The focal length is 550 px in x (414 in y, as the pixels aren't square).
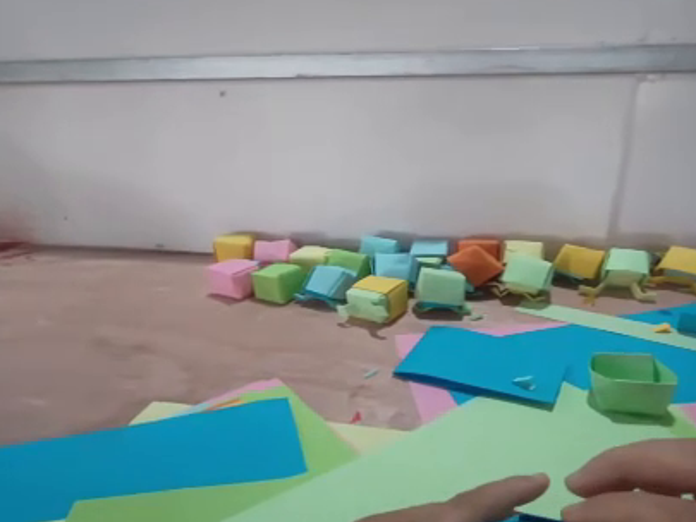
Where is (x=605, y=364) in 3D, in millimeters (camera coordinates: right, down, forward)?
(180, 96, 365)

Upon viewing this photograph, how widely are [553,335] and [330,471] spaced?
242 millimetres

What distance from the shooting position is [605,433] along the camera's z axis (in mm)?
334

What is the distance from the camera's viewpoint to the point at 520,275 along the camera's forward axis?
1.668ft

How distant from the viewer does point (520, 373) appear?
0.394 metres

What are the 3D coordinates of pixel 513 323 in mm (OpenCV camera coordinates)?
(149, 74, 475)

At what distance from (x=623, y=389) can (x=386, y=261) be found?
0.266m

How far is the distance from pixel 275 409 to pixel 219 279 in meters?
0.219

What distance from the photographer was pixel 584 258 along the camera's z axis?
1.752ft

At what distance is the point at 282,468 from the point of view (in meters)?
0.324

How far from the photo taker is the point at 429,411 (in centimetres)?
36.6

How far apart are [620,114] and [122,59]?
530 millimetres

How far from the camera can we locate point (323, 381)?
412mm

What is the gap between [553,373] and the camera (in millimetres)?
393

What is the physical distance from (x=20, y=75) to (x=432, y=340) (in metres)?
0.595

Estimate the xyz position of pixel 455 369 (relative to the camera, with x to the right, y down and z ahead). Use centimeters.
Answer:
(8.3, 11.0, 40.9)

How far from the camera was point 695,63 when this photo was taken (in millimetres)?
470
